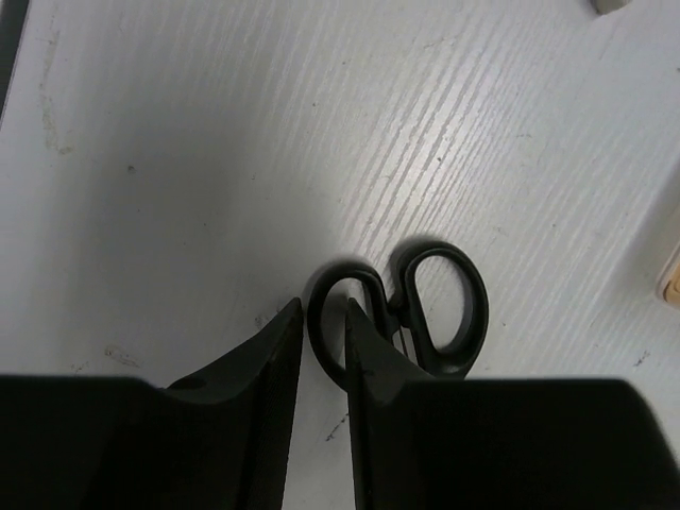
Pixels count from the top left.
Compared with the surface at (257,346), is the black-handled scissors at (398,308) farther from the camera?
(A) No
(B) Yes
B
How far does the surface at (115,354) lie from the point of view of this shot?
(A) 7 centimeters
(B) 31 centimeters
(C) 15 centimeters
C
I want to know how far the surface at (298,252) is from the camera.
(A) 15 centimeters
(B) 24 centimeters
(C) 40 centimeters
A
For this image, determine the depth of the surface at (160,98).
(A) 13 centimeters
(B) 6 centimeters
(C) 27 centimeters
A
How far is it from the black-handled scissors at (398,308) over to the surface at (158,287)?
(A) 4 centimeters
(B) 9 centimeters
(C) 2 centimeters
B
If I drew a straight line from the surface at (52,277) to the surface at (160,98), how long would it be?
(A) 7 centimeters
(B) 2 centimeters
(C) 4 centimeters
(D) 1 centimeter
A
